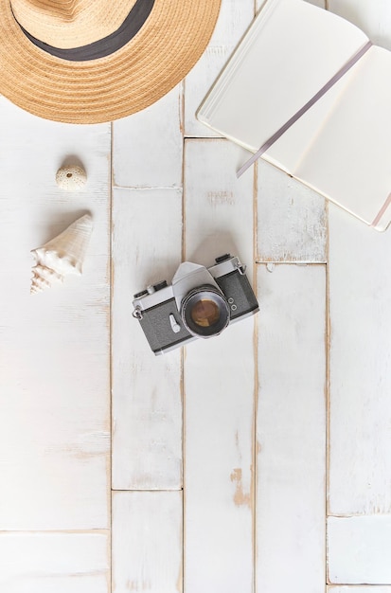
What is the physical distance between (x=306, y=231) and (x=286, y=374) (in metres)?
0.28

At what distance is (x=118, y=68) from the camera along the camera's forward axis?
87 centimetres

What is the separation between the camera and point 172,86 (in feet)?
3.00

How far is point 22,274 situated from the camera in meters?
0.98

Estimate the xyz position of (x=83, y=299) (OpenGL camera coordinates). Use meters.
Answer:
(-0.22, -0.01, -0.98)

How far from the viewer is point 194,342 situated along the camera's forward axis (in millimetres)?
979

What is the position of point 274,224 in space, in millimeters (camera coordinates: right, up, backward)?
(151, 137, -979)

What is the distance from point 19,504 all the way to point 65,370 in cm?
28

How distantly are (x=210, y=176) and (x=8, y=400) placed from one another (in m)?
0.58

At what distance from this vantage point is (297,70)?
932 millimetres

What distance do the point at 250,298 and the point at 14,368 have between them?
1.55ft

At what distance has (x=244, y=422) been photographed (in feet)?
3.23

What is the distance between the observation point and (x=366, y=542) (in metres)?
1.00

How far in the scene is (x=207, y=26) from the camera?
0.92m

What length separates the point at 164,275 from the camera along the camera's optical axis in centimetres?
98

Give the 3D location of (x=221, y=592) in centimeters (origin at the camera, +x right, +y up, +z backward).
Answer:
(5, -58, -99)

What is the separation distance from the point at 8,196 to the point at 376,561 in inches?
39.8

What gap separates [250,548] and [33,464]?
17.8 inches
